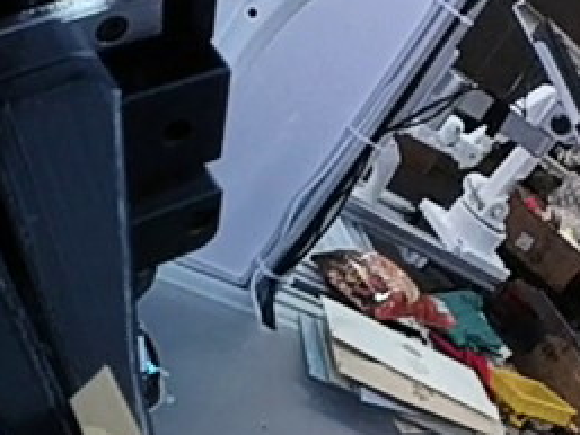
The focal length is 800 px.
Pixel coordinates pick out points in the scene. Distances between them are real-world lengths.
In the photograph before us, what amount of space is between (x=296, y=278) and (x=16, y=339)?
84.2cm

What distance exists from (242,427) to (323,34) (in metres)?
0.36

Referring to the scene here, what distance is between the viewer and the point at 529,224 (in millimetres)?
3185

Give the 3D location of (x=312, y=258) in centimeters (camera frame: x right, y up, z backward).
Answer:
(2.8, -5.0, -99.5)

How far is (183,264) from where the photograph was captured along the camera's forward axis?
805 millimetres

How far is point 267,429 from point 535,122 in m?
0.45

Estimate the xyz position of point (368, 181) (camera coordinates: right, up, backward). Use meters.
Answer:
(0.132, 0.060, -1.331)

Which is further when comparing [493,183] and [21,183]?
[493,183]

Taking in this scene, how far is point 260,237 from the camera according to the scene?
0.83 metres

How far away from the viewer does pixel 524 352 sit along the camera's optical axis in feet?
11.29

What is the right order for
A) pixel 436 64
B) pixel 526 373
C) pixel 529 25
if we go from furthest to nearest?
pixel 526 373 → pixel 436 64 → pixel 529 25

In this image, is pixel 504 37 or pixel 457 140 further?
pixel 457 140

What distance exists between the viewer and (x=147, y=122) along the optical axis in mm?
145

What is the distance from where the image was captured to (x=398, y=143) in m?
1.31

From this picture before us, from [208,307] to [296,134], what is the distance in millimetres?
189

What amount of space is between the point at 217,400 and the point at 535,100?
464mm

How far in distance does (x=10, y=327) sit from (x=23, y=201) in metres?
0.02

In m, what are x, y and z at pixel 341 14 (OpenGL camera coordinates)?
(0.051, 0.186, -0.721)

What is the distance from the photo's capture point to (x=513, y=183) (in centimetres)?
139.0

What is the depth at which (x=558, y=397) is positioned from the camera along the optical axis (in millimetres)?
2925

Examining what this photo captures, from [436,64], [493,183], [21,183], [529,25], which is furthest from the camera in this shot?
[493,183]

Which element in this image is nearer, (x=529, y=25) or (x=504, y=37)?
(x=529, y=25)

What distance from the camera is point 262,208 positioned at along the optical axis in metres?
0.81
